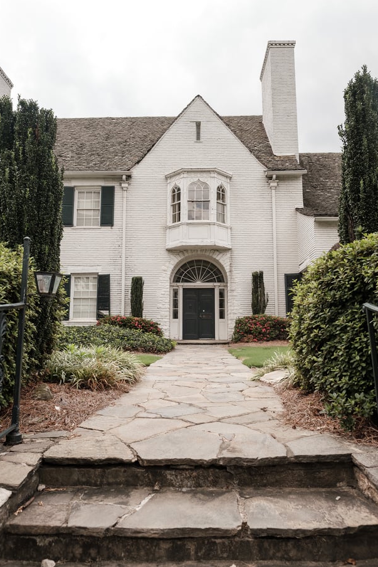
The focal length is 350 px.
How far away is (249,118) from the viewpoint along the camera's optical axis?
17.8 meters

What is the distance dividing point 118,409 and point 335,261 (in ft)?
8.91

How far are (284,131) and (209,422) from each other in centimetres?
1489

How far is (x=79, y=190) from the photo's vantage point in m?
14.9

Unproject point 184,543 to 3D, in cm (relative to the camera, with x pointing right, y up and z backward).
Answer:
(-2, -140, -192)

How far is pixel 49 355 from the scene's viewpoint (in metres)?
4.81

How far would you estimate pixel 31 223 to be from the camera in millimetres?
4773

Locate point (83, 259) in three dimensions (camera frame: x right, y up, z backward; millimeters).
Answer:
(-4326, 986, -14456)

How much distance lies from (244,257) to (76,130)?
10.4 meters

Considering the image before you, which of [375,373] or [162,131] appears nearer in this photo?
[375,373]

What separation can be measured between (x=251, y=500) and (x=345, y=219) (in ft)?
18.2

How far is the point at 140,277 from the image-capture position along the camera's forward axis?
14155mm

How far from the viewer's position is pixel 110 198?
14.7 metres

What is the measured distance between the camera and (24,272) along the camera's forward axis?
2970 mm

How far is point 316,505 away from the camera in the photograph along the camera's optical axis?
7.02ft

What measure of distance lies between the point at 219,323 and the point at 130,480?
12.3 metres

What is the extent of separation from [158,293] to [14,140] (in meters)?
9.82

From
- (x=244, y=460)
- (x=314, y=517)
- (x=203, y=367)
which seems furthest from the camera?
(x=203, y=367)

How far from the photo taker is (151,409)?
3769 millimetres

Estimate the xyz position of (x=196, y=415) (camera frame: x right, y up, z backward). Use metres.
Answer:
(0.07, -1.31, -3.54)

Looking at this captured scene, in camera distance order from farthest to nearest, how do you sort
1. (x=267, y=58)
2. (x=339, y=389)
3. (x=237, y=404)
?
(x=267, y=58) → (x=237, y=404) → (x=339, y=389)

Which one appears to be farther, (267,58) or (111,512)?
(267,58)

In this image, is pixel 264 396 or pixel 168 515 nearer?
pixel 168 515
